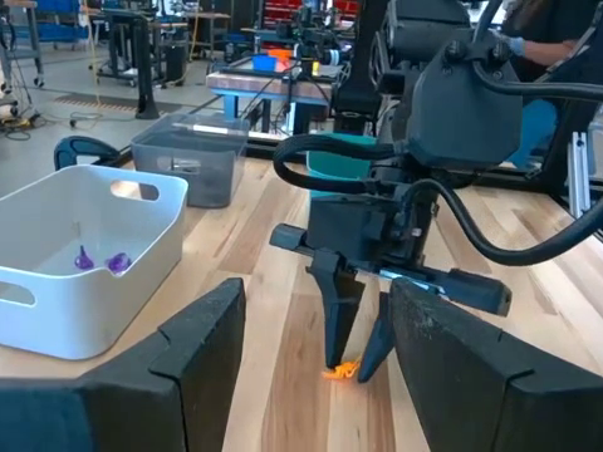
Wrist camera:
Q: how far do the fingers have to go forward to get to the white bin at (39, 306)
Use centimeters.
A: Something like 14.7 cm.
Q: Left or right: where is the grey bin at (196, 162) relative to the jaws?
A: Easy: left.
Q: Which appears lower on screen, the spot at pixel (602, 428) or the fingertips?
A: In the shot, the spot at pixel (602, 428) appears lower than the fingertips.
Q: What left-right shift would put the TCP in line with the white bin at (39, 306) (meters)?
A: Roughly 0.180 m left.
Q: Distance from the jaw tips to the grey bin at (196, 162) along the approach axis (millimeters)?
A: About 424 mm.
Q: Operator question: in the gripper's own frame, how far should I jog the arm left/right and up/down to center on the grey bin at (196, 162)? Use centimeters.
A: The gripper should go 12.4 cm left and 4.2 cm down.
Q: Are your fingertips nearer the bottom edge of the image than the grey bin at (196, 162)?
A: Yes.
